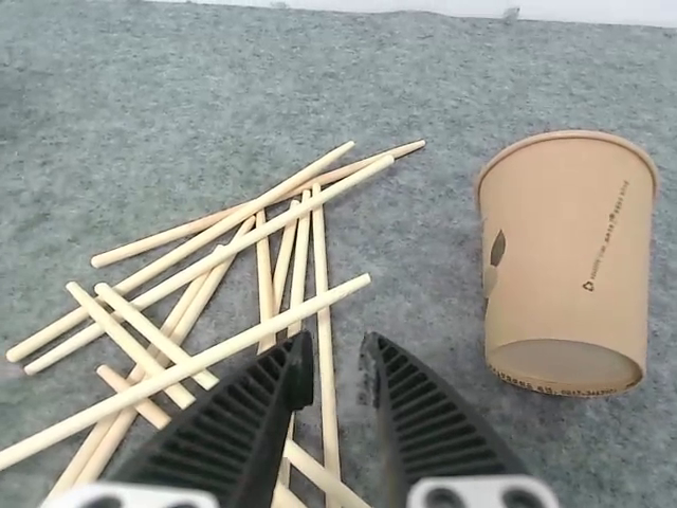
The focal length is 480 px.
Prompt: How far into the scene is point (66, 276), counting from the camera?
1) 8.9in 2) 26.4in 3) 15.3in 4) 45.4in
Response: 1)

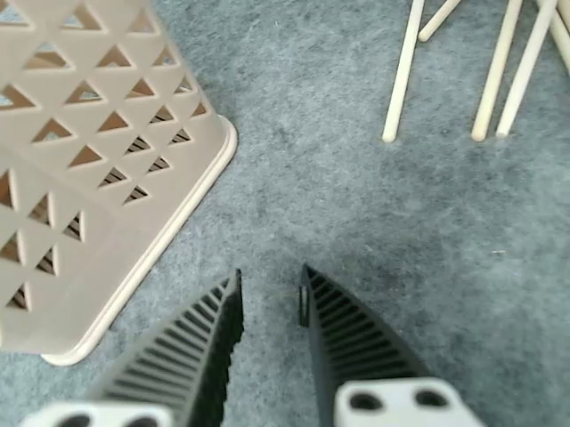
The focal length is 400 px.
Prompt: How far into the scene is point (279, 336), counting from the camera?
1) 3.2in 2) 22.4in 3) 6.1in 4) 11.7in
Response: 3)

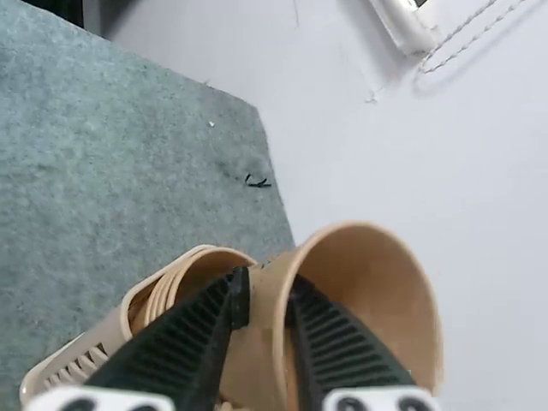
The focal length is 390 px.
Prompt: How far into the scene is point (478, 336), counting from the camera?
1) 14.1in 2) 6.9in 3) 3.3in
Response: 1)

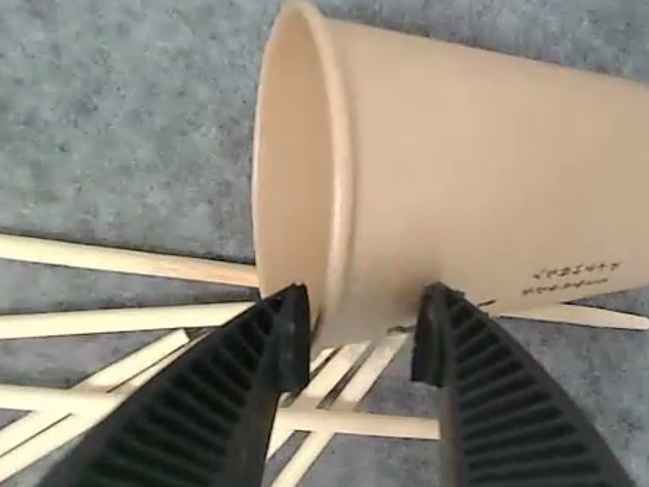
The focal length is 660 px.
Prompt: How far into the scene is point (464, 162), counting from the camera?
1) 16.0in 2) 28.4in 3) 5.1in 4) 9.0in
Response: 3)

